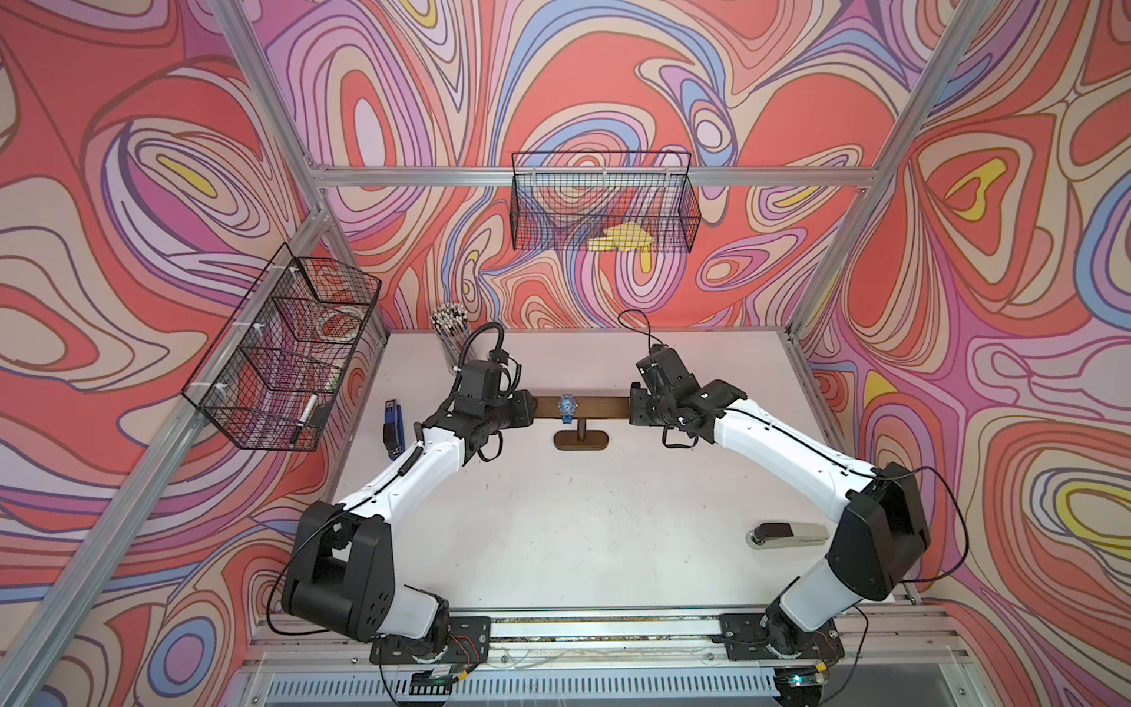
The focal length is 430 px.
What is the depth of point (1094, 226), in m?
0.548
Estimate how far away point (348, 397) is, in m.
1.090
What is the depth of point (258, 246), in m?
0.781
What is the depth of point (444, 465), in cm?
56.9
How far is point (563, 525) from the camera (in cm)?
88.4
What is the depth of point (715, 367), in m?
1.146
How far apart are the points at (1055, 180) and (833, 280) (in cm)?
51.3
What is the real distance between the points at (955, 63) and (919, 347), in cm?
49.1
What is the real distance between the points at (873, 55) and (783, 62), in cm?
15.3
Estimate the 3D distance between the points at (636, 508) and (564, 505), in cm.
15.2
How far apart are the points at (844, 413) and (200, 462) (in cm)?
129.7
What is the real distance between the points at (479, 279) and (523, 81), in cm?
47.0
